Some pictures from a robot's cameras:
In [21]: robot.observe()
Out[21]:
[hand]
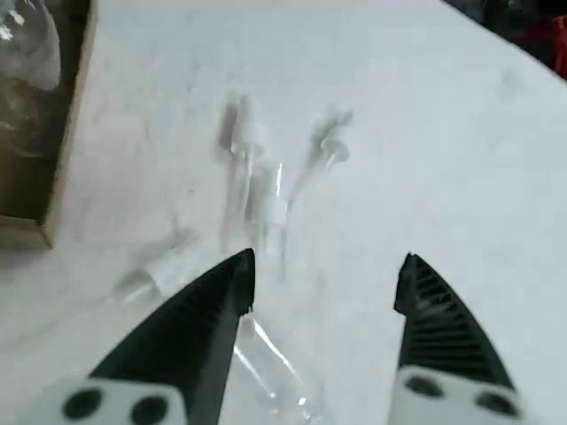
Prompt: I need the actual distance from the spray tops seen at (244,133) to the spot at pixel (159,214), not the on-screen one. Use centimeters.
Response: About 9.1 cm, straight-line.

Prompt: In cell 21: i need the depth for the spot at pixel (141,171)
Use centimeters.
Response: Close to 26.6 cm.

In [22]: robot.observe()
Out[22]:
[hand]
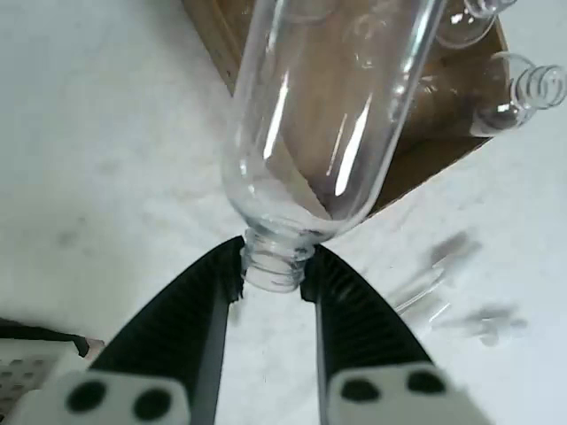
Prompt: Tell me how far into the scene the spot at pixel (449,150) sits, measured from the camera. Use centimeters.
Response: It's roughly 27.6 cm from the lens.

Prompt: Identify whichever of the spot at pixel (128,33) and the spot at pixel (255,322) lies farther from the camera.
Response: Looks like the spot at pixel (255,322).

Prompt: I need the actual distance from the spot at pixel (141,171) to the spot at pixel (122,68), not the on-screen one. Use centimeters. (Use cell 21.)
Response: Just about 7.9 cm.

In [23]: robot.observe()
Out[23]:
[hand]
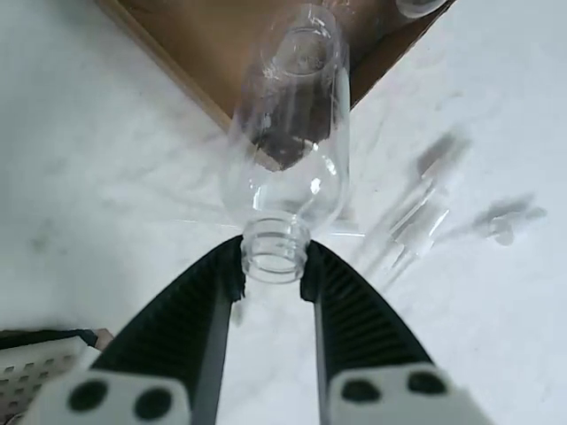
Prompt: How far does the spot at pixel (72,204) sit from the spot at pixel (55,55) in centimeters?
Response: roughly 9.3 cm

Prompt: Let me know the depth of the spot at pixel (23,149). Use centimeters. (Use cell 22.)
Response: I'd estimate 23.8 cm.

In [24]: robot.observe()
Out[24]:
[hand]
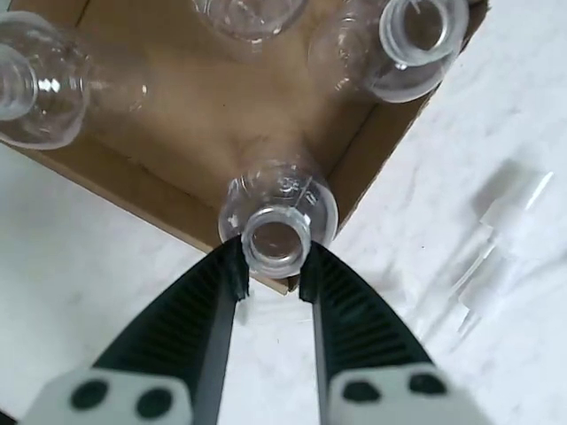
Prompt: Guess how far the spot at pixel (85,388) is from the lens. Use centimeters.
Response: Somewhere near 7.3 cm.

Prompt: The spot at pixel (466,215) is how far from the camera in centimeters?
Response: Depth: 26.0 cm.

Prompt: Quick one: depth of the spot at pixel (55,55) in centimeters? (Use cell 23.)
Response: Depth: 24.6 cm.

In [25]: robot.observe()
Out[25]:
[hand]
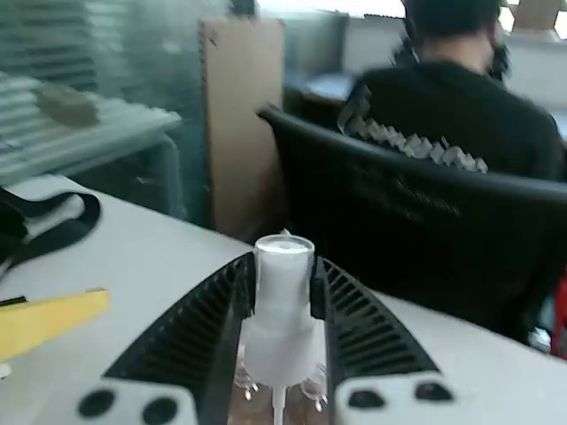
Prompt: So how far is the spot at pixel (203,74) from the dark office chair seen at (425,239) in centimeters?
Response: Best guess: 97.2 cm.

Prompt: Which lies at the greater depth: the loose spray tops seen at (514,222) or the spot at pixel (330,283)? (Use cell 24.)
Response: I think the loose spray tops seen at (514,222).

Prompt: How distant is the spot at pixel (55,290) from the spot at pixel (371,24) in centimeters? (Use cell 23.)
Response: About 27.9 cm, straight-line.

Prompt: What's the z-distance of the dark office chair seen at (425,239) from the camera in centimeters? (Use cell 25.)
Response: 63.4 cm or so.

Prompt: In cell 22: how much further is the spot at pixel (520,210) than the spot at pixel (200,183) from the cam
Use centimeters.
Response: The gap is 8.8 cm.

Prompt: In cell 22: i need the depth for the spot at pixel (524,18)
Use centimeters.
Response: Estimated at 34.0 cm.

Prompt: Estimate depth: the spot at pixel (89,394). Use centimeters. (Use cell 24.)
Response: The camera is 7.2 cm from the spot at pixel (89,394).

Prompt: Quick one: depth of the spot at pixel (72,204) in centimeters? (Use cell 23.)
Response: Its depth is about 25.9 cm.

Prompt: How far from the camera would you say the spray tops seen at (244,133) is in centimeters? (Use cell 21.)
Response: Its depth is about 30.6 cm.

